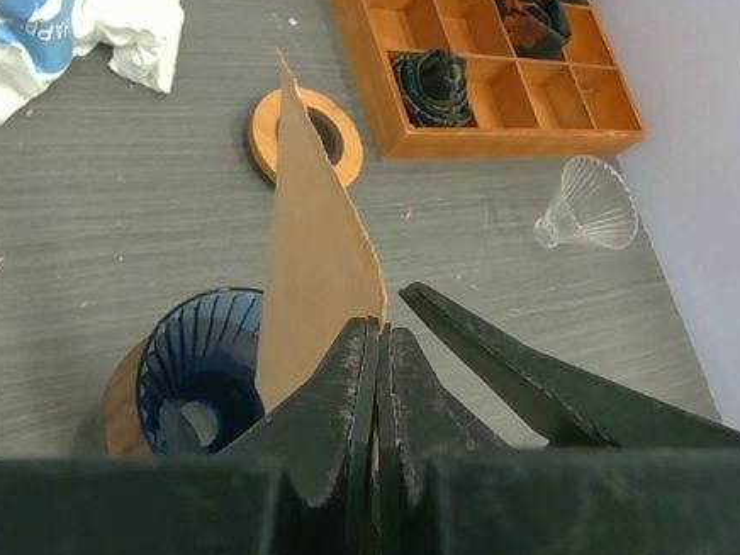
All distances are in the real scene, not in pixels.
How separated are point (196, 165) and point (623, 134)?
18.89 inches

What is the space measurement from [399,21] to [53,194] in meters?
0.400

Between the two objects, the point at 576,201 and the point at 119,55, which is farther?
the point at 576,201

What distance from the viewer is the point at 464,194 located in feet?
2.325

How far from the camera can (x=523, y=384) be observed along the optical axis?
19.9 cm

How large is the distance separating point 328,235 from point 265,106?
0.450 meters

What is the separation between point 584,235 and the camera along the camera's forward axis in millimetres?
767

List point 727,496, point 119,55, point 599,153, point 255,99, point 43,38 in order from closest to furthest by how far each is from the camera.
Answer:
point 727,496 < point 43,38 < point 119,55 < point 255,99 < point 599,153

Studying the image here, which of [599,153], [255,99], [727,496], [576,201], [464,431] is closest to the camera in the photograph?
[727,496]

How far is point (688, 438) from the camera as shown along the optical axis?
0.179 m

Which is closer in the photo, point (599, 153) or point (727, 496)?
point (727, 496)

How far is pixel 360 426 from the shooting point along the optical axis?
3.64 inches

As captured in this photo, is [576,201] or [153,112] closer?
[153,112]

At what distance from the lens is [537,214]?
751 millimetres

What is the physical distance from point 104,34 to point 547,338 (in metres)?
0.463

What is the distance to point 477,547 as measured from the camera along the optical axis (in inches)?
1.28

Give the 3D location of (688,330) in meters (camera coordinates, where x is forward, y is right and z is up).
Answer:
(0.813, 0.356, -0.058)

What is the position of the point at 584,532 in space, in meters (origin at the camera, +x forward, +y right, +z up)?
(0.033, 0.010, -0.011)

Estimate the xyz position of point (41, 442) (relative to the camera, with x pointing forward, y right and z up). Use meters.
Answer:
(0.449, -0.198, -0.099)

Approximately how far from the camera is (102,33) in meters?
0.536

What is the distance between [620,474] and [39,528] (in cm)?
2.6

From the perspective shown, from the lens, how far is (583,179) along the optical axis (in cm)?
79.3

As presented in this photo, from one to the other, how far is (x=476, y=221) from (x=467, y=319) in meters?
0.501
